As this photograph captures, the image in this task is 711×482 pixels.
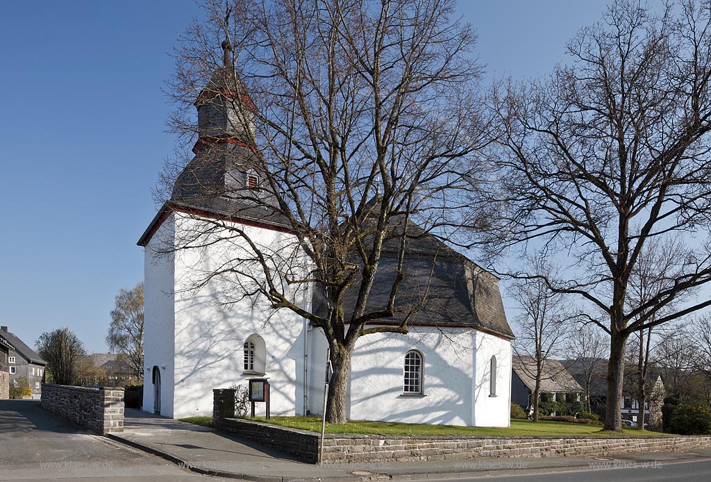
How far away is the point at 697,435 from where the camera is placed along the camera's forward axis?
24859 millimetres

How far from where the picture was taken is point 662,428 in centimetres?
3284

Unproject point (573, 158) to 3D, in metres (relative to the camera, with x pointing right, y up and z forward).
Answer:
(9.00, 3.42, 24.78)

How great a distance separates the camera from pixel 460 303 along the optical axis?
2603 centimetres

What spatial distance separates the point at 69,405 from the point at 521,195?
61.8ft

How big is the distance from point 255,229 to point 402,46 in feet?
35.2

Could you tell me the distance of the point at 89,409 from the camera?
17.5 m

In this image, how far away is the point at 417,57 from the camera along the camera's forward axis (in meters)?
18.0

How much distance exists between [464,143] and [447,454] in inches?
358

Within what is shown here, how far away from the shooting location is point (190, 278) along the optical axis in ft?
76.4

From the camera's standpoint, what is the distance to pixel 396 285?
1845 centimetres

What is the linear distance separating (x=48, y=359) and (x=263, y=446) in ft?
85.8

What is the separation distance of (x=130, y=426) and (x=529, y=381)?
56.1 m

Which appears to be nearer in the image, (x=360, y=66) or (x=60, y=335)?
(x=360, y=66)

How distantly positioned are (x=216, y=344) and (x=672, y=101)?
64.0ft

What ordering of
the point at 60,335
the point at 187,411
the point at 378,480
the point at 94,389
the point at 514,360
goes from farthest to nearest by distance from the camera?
1. the point at 514,360
2. the point at 60,335
3. the point at 187,411
4. the point at 94,389
5. the point at 378,480

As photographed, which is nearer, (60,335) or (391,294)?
(391,294)

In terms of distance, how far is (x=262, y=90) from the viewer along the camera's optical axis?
17.6 meters

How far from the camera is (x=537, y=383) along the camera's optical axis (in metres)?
46.7

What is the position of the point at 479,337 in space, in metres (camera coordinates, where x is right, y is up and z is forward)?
(5.29, -4.13, 25.64)

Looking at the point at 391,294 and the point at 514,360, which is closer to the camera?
the point at 391,294

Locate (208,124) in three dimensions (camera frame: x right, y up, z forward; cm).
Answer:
(-515, 408, 2106)

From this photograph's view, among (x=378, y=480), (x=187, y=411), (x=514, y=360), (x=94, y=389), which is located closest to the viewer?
(x=378, y=480)
